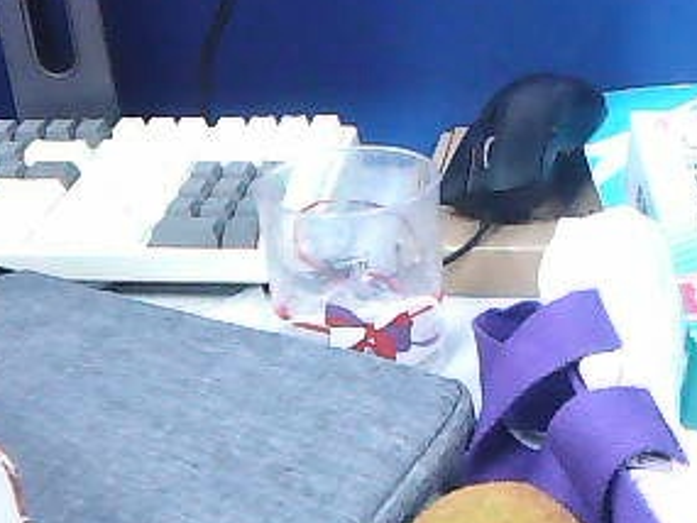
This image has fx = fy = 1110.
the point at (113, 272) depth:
56.0 centimetres
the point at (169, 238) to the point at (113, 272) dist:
3.2 centimetres
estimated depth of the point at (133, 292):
57.4 centimetres
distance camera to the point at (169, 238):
56.2 centimetres
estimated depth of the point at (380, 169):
51.0 centimetres
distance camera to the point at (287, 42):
68.0 centimetres
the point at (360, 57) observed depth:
67.7 centimetres
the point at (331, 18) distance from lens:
66.8 centimetres
